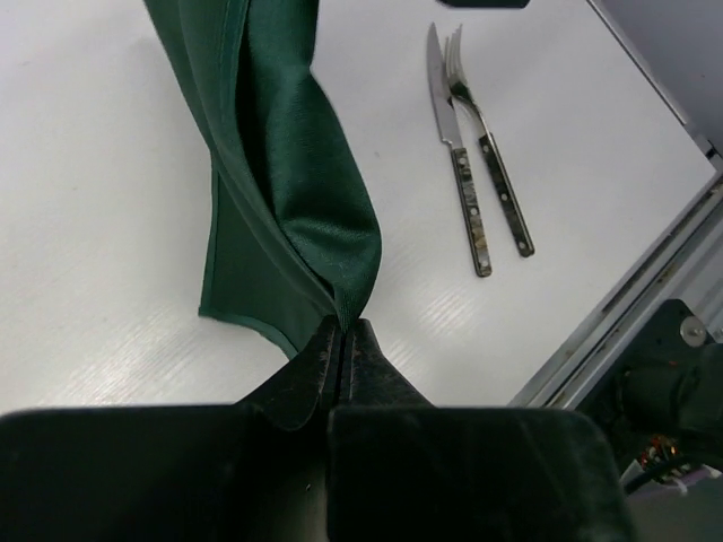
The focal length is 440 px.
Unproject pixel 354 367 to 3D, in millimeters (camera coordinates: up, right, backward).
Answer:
(-20, -2, -97)

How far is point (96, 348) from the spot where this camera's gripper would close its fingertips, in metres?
0.25

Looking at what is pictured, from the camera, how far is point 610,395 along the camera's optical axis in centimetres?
40.5

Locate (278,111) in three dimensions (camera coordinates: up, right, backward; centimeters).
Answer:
(5.2, -2.7, -13.8)

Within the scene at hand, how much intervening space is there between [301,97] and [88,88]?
0.28 meters

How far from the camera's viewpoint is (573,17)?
43.8cm

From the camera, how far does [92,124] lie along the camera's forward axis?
32.9 cm

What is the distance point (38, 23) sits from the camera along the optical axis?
0.33m

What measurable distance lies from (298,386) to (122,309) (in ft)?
0.95

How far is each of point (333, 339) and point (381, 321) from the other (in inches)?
9.88

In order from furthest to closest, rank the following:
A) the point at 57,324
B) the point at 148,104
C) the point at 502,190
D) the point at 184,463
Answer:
the point at 502,190
the point at 148,104
the point at 57,324
the point at 184,463

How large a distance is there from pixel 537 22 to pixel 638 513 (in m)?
0.48

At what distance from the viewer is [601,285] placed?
0.42 meters

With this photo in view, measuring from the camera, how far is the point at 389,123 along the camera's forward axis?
15.11 inches

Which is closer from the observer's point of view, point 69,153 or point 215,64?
point 215,64

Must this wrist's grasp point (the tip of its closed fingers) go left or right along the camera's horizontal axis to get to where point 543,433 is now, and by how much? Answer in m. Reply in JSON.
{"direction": "right", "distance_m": 0.019}

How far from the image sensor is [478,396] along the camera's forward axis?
1.247ft

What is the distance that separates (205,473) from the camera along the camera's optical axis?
0.03 meters

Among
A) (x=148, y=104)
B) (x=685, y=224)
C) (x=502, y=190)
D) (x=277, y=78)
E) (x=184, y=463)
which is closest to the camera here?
(x=184, y=463)

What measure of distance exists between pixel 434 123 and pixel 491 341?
0.657 feet

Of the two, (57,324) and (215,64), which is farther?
(57,324)

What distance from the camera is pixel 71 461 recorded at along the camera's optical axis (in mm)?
31

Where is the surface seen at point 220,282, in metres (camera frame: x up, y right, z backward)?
(-0.004, -0.110, -0.336)

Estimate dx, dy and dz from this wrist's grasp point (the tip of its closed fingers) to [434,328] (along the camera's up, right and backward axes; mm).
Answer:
(-27, 65, -227)

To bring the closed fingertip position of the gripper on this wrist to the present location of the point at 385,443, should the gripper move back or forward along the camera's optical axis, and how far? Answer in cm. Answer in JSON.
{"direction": "back", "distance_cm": 11.7}

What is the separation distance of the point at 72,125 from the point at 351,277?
305 millimetres

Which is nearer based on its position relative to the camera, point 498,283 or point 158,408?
point 158,408
